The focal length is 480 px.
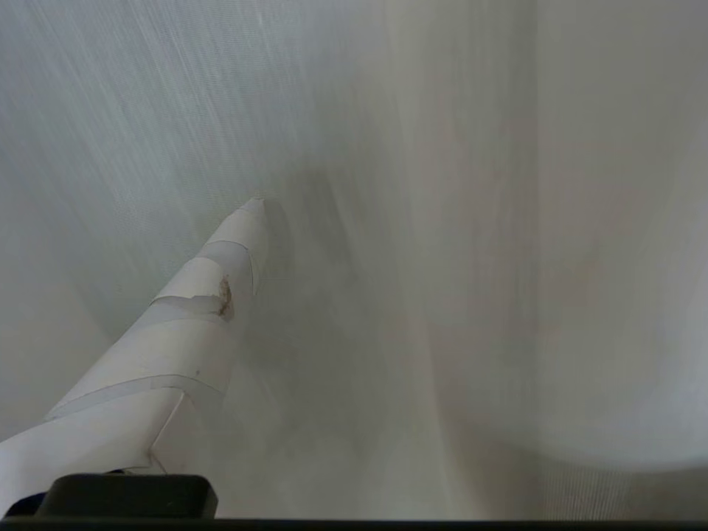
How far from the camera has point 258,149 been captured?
0.488 feet

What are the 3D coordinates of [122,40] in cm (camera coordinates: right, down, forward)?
(-6.5, -6.3, 14.1)

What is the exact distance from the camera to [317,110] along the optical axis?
141mm

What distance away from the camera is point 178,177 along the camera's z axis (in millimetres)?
159

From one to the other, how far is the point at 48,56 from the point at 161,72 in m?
0.030

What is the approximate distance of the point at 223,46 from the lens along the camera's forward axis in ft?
0.459

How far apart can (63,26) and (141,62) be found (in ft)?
0.067

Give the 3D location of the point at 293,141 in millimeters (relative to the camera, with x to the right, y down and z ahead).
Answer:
(-18, -37, 146)

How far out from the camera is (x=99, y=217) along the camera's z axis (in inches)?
6.57

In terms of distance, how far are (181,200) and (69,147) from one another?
36 millimetres

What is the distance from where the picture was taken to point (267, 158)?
0.491 ft

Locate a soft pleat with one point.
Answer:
(588, 310)

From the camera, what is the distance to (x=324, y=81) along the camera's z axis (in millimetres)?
136

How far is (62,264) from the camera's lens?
0.173 meters
